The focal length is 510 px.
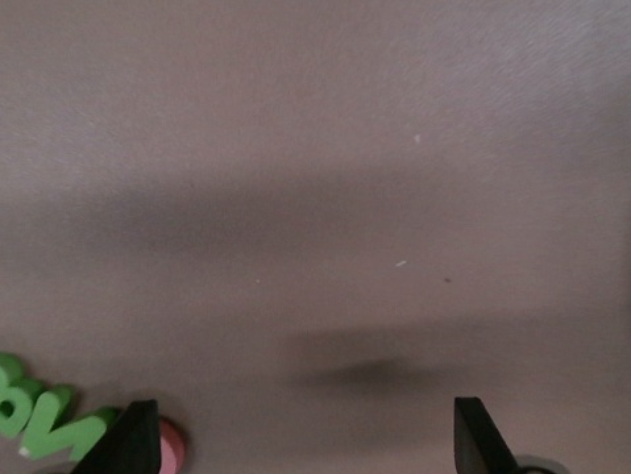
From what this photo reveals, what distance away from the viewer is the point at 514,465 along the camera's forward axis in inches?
4.46

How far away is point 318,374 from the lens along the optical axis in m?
0.197

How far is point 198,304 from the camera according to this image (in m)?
0.197

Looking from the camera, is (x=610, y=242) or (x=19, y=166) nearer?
(x=610, y=242)

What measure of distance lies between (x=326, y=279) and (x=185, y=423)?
0.083 m

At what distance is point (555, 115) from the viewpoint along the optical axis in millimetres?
168

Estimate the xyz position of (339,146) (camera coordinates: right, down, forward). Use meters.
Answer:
(0.008, -0.032, 0.179)

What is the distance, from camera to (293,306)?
19.3 cm

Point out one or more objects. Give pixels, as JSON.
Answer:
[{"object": "pink-red letter", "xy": [164, 465]}]

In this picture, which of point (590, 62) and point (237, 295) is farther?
point (237, 295)

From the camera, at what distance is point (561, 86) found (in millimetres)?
166

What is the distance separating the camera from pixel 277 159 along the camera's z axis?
183 millimetres

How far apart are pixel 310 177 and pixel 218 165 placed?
3.4 centimetres

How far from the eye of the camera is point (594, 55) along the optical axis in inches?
6.41

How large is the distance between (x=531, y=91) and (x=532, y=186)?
3.2 cm

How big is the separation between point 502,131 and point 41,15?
16.9 centimetres

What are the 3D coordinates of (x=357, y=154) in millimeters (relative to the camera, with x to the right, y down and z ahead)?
(15, -29, 179)
